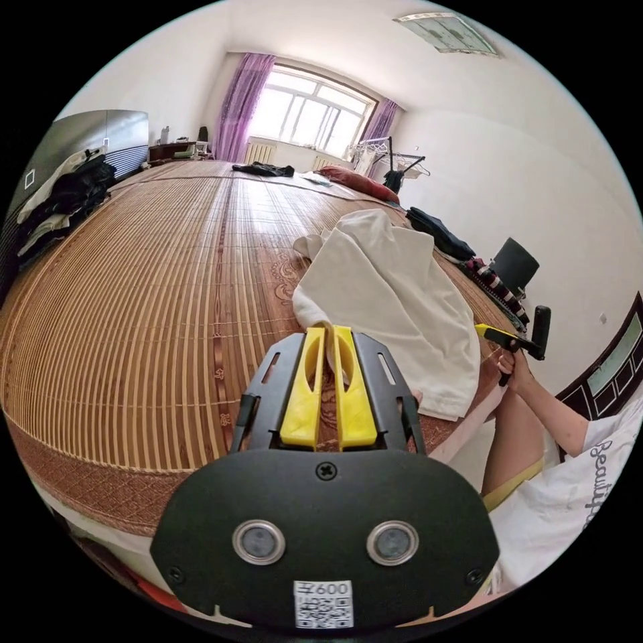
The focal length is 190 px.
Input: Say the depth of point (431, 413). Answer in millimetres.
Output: Along the camera's viewing axis, point (431, 413) is 245mm out.
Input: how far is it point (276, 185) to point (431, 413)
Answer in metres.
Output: The real-world distance between point (276, 185) and point (431, 413) is approximately 1.152m.
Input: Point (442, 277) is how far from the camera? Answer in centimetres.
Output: Measured from the camera, point (442, 277) is 41.4cm away.
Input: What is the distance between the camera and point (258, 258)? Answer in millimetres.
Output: The estimated depth of point (258, 258) from the camera is 359mm.
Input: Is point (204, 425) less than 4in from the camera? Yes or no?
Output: no
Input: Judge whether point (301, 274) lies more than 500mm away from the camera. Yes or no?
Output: no
